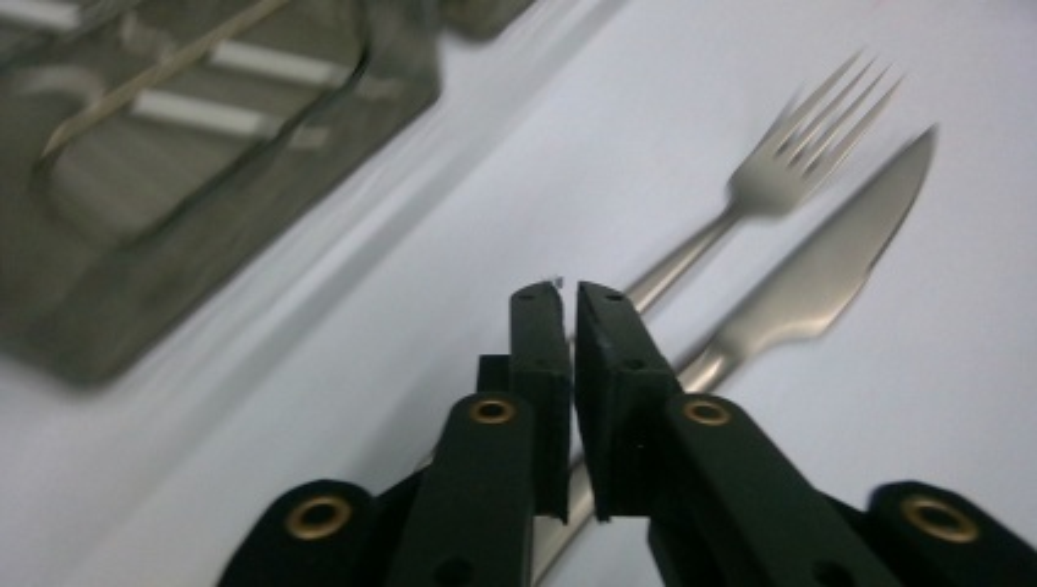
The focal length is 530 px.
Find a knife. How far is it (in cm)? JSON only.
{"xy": [793, 306], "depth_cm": 15.8}
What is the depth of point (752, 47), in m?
0.211
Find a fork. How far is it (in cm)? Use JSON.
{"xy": [793, 160], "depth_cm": 18.4}
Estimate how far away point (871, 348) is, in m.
0.153
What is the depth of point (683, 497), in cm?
6.7
